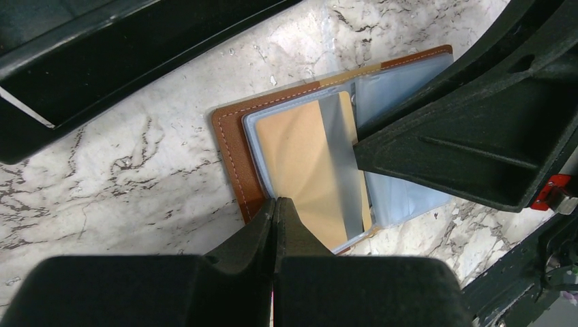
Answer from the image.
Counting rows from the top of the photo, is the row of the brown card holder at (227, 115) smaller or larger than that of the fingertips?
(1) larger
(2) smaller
2
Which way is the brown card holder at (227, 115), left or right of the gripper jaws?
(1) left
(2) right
1
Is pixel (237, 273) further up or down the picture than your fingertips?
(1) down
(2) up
1
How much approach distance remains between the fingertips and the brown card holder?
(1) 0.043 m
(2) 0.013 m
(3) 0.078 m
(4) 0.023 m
4
